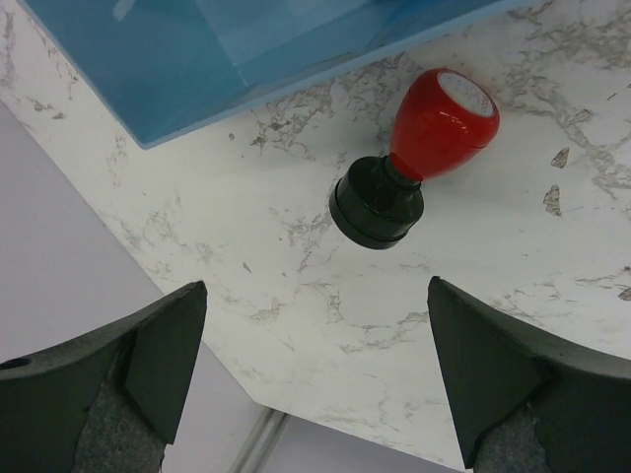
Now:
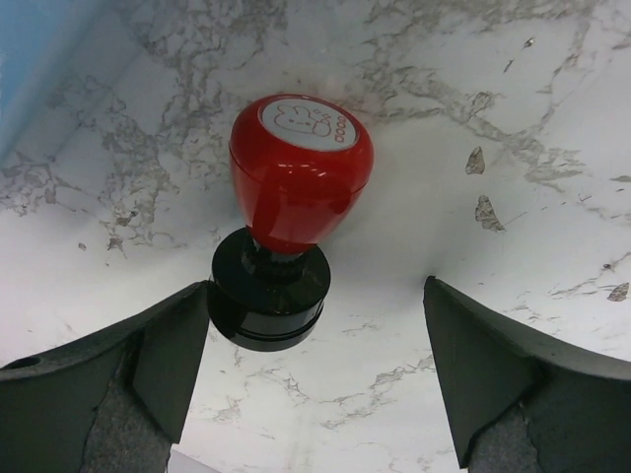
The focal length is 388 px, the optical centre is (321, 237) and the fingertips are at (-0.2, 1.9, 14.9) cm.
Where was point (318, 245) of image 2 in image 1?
[420, 187]
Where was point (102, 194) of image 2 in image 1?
[272, 101]
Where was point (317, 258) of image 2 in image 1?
[419, 195]
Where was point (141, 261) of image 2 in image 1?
[271, 161]
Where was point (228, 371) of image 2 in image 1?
[288, 275]
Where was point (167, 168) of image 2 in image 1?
[333, 96]
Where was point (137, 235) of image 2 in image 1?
[280, 139]
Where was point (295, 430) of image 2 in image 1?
[315, 346]
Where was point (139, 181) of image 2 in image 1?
[306, 100]
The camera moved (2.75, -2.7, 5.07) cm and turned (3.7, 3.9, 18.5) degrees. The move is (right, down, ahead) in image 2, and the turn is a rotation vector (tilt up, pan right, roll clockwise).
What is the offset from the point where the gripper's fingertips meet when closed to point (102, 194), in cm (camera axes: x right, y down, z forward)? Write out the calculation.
Match in image 1: (272, 101)
Lens distortion: small
Corrected for the turn = (272, 101) rotated by (-3.7, -3.9, -18.5) degrees = (210, 153)
Disparity in x = 210 − 102 = 108 px
Pixels from centre = 210 − 321 = -111 px
Depth = (focal length × move right − pixels from centre × move ahead) / disparity = (388 × 2.75 − (-111) × 5.07) / 108 = (1067 − (-562.77)) / 108 = 1629.77 / 108 = 15.1 cm
Right of the camera = (x − centre x) × depth / focal length = (102 − 321) × 15.1 / 388 = -8.5 cm
Down from the camera = (y − centre y) × depth / focal length = (194 − 237) × 15.1 / 388 = -1.7 cm
From the fingertips = (right, down, depth) − fingertips = (-8.5, -1.7, 15.1) − (-0.2, 1.9, 14.9) = (-8.3, -3.6, 0.2) cm
Between the fingers? no
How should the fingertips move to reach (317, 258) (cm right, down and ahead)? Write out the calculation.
Match in image 1: (419, 195)
Lens distortion: small
Corrected for the turn = (419, 195) rotated by (-3.7, -3.9, -18.5) degrees = (377, 196)
Disparity in y = 196 − 258 = -62 px
Pixels from centre = 196 − 237 = -41 px
Depth = (focal length × move down − pixels from centre × move ahead) / disparity = (388 × (-2.7) − (-41) × 5.07) / (-62) = (-1047.6 − (-207.87)) / (-62) = -839.73 / (-62) = 13.5 cm
Right of the camera = (x − centre x) × depth / focal length = (317 − 321) × 13.5 / 388 = -0.1 cm
Down from the camera = (y − centre y) × depth / focal length = (258 − 237) × 13.5 / 388 = 0.7 cm
From the fingertips = (right, down, depth) − fingertips = (-0.1, 0.7, 13.5) − (-0.2, 1.9, 14.9) = (0.1, -1.2, -1.4) cm
Between the fingers? maybe
